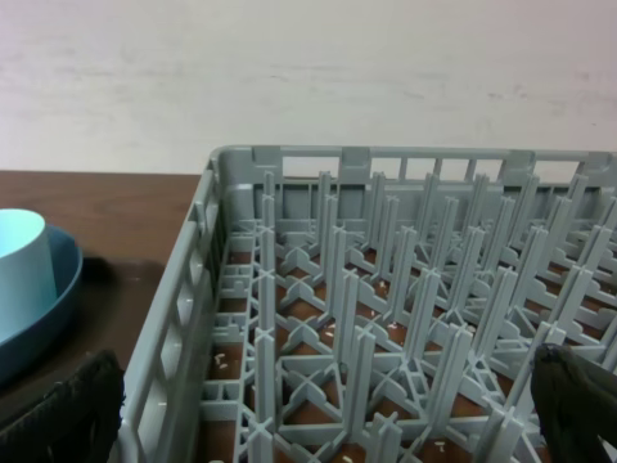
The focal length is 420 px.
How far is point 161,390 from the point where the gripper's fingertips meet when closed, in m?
0.143

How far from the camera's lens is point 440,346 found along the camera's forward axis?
0.325m

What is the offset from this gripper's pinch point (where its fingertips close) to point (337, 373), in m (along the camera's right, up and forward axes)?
(0.018, -0.065, 0.196)

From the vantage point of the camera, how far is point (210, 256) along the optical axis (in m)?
0.345

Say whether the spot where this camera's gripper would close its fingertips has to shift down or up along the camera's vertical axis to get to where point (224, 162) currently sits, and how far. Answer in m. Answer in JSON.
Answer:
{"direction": "up", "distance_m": 0.103}

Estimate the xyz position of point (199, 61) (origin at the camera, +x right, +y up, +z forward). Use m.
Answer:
(-0.138, 0.218, 0.533)

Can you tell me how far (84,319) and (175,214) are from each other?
18.8 centimetres

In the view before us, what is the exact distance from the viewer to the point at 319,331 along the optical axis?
0.342 m

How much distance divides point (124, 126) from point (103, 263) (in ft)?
0.782

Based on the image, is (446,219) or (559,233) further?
(559,233)

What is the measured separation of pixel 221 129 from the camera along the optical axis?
22.76 inches

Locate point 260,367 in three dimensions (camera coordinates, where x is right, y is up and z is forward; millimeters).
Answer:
(-25, -72, 221)

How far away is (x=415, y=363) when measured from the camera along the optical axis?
29.7 centimetres

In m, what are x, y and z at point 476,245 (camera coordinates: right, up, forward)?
(0.138, -0.011, 0.340)

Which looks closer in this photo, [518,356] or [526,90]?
[518,356]

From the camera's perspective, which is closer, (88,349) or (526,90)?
(88,349)

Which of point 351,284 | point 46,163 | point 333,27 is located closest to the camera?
point 351,284

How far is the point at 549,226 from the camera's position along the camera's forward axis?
42.4cm

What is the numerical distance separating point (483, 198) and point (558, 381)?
0.373 meters

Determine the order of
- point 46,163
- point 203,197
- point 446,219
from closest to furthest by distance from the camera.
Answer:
point 203,197, point 446,219, point 46,163

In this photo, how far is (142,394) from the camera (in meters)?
0.178

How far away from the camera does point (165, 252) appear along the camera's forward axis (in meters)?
0.439

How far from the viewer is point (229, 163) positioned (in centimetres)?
42.4

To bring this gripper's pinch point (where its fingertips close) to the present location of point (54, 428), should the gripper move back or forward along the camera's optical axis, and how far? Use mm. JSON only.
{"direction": "back", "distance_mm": 21}

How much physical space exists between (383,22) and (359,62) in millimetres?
55

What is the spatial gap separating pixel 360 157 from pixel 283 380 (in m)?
0.246

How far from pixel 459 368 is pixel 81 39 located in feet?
1.840
